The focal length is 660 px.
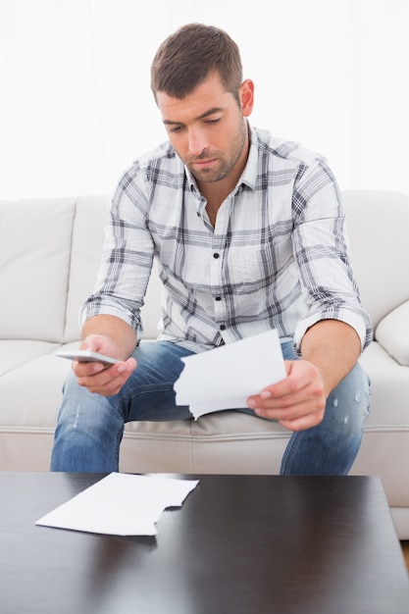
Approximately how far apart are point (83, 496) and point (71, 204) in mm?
1516

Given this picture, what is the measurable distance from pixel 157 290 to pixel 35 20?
1471 mm

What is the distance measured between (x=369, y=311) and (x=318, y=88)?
1065 millimetres

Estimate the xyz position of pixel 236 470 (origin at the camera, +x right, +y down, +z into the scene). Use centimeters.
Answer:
(7, 35, 142)

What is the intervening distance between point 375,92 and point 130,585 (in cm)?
226

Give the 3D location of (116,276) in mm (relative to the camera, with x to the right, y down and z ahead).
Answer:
(-198, -69, 1477)

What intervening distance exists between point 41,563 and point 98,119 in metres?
2.29

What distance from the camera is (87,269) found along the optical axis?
7.03ft

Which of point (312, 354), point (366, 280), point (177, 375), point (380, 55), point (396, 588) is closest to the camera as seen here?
point (396, 588)

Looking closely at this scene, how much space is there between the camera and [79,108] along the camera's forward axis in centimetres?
277

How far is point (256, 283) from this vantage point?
1476 millimetres

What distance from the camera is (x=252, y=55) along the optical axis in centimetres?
257

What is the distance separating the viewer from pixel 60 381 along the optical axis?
158 centimetres

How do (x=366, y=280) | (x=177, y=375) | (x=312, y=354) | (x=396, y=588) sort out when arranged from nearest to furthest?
(x=396, y=588) < (x=312, y=354) < (x=177, y=375) < (x=366, y=280)

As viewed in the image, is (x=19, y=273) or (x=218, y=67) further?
(x=19, y=273)

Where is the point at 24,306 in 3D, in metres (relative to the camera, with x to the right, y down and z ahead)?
(-0.59, 0.00, 2.14)

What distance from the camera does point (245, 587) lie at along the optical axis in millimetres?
662

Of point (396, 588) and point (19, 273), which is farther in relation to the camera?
point (19, 273)

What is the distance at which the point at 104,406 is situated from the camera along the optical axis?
1.23 metres

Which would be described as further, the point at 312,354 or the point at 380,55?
the point at 380,55

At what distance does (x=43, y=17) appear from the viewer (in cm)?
277

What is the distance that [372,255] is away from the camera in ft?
6.40

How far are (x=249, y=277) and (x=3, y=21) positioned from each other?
6.59 feet
